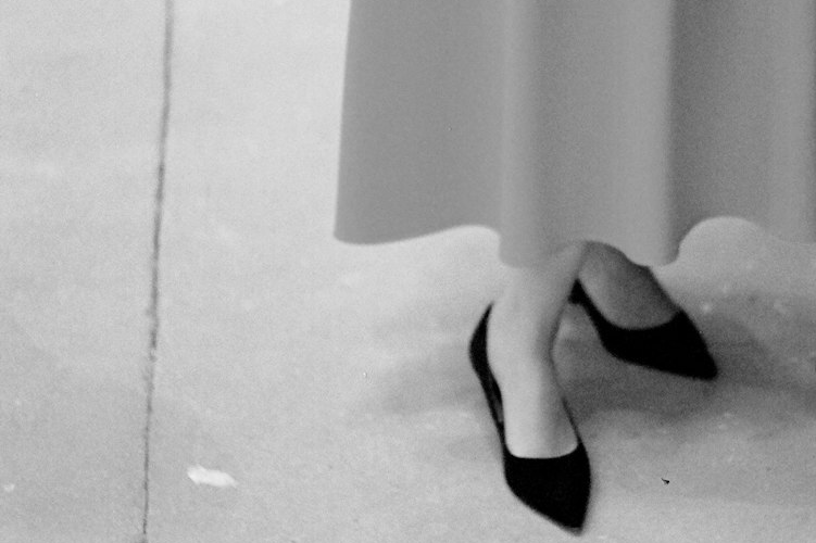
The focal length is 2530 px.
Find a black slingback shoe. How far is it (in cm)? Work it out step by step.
Position in the image: (535, 475)
Endpoints: (474, 332), (577, 528)
Apparent span = sqrt((577 - 474)**2 + (528 - 332)**2) = 221 px
Physical span ~ 20.3 cm
Distance = focal length * physical span / apparent span = 2530 * 20.3 / 221 = 232.4 cm
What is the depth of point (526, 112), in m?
2.205
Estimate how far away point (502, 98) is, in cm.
224.6
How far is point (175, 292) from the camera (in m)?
2.592
